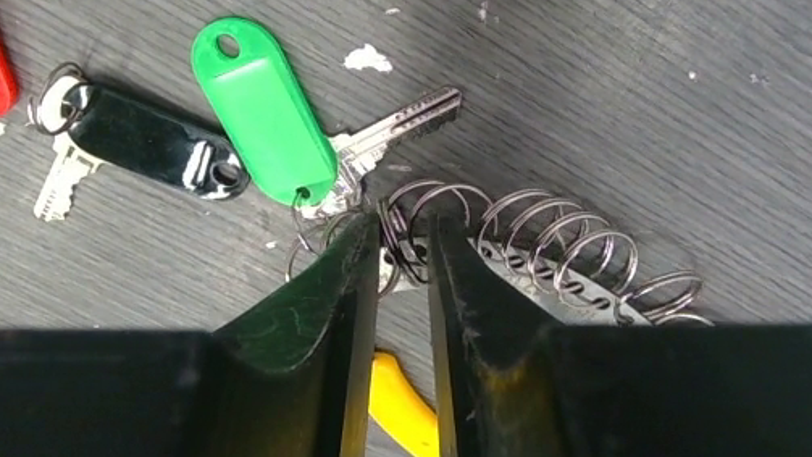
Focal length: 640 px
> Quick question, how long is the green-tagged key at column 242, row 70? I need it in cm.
4.8 cm
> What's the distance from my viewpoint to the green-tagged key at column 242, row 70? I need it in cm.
14.1 cm
